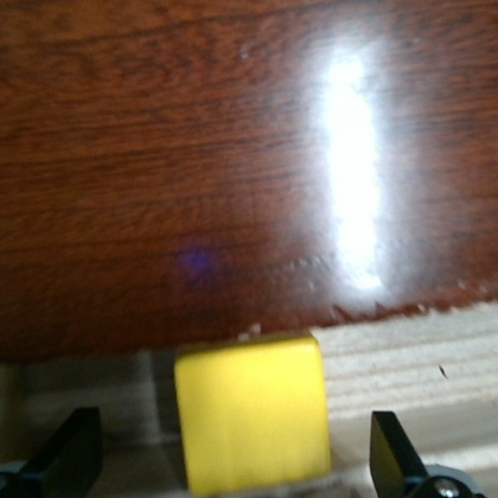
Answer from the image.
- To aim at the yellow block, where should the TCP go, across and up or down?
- 5 millimeters right, then 14 millimeters up
